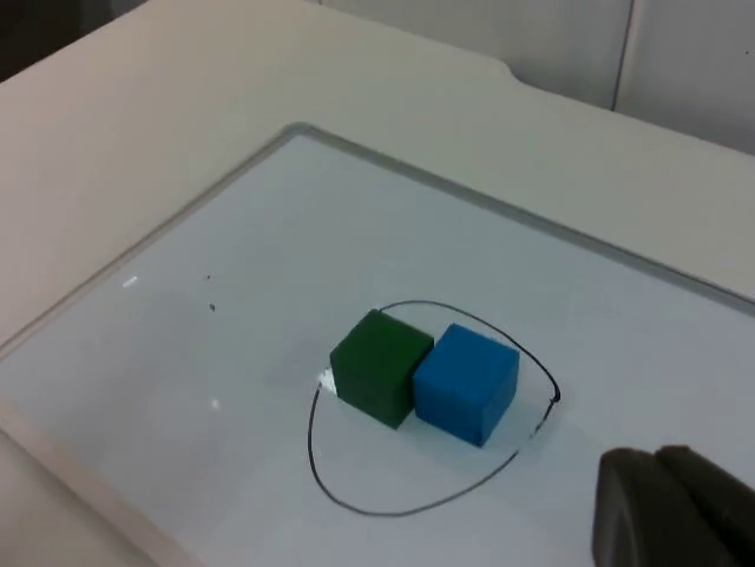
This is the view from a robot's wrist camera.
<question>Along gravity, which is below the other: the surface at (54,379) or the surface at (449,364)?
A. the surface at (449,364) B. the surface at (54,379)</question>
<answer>B. the surface at (54,379)</answer>
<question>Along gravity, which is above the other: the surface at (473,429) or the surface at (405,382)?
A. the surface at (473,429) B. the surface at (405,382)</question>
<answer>B. the surface at (405,382)</answer>
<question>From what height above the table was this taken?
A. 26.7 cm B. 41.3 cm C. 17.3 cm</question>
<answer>B. 41.3 cm</answer>
